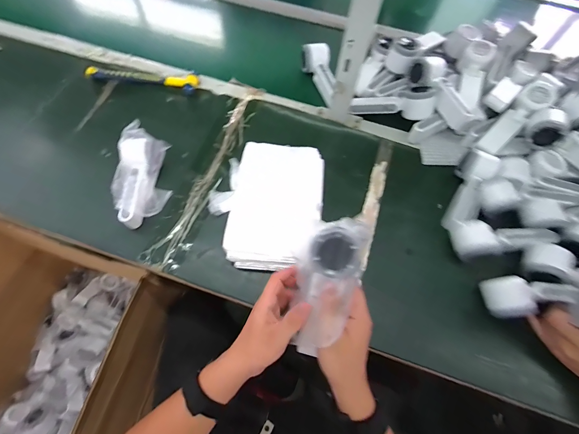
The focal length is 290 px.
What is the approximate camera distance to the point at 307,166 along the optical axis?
21.38 inches

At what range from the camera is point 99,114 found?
61.7 cm

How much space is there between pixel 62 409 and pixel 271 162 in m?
0.856

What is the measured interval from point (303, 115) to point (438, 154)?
29.0 centimetres

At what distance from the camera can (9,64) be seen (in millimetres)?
664

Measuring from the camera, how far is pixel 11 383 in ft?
2.646

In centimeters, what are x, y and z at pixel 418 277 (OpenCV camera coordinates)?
(24.3, 11.5, 55.7)

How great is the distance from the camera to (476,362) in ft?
1.586

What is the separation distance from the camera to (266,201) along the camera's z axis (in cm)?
50.6

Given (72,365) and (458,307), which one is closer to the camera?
(458,307)

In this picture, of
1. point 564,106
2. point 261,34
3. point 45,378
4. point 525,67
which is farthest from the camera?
point 261,34

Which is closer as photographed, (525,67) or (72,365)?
(525,67)

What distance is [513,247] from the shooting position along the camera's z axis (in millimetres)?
496

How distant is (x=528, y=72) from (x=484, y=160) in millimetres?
265

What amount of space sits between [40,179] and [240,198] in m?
0.472

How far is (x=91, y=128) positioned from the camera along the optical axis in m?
0.620

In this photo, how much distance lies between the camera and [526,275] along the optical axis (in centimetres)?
48.0

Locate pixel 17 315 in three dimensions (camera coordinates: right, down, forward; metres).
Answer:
(-0.738, 0.267, 0.778)

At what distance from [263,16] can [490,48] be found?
1848 mm

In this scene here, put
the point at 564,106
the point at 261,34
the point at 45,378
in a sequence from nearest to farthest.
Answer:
the point at 564,106 < the point at 45,378 < the point at 261,34

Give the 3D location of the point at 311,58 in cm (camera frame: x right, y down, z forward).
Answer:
(4.8, -35.6, 65.3)

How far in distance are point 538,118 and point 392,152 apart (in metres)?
0.262

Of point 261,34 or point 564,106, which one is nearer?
point 564,106
